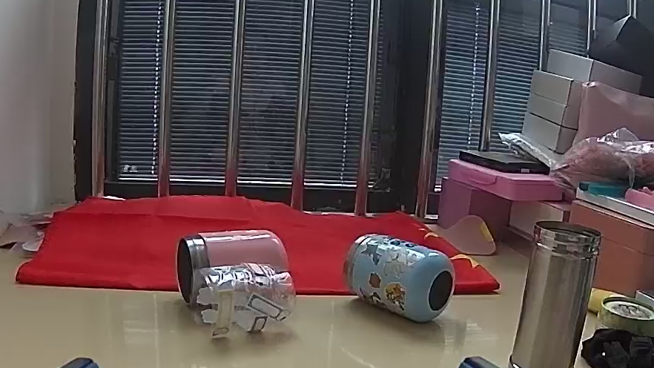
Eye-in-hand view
(1) For a person facing the camera, which one is on their left, the light blue cartoon cup or the steel tumbler?
Solution: The steel tumbler
(2) Reading the image from right to left, which do you come to first, the steel tumbler or the light blue cartoon cup?
Solution: The steel tumbler
